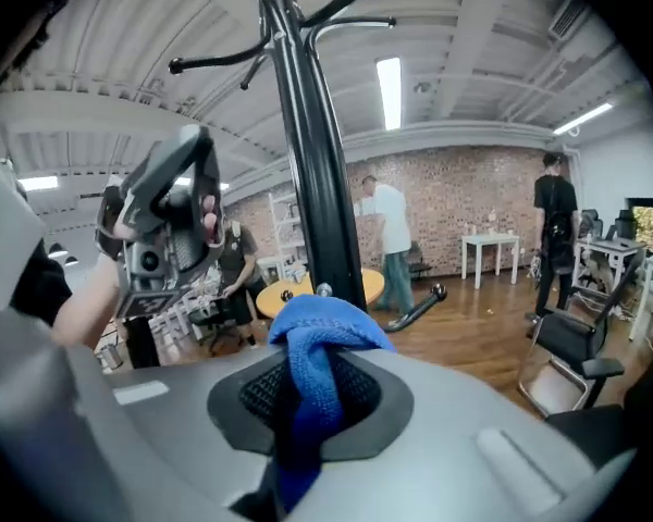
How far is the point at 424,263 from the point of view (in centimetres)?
293.5

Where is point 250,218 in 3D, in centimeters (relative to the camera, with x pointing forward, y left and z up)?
(384.4, 190.9, 109.1)

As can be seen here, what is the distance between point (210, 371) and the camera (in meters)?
0.070

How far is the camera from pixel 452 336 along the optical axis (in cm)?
139.9

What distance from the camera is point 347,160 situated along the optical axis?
2860 mm

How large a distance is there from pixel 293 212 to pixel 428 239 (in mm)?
2801

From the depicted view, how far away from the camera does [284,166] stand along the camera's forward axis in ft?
10.254

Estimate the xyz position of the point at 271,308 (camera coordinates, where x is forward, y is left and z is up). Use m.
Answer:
(0.993, 0.348, -0.304)

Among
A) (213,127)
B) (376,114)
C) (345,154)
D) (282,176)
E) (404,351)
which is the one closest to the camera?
(404,351)

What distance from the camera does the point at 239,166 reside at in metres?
3.134

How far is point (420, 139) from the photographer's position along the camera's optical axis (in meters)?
2.357

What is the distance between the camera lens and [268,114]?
6.113ft

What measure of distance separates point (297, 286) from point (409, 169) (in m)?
2.879

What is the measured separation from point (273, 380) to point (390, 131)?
3.251m

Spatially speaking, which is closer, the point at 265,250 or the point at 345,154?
the point at 345,154

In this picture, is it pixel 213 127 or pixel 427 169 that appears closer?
pixel 213 127

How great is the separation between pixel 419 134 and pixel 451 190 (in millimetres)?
1147

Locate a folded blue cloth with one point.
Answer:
(317,349)
